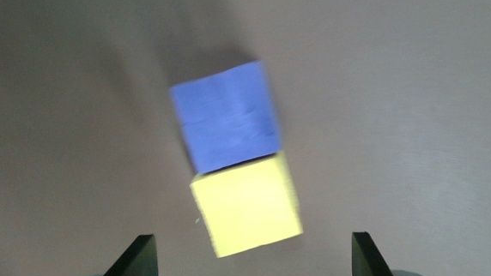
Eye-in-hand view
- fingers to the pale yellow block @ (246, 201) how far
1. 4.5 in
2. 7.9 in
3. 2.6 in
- 3.
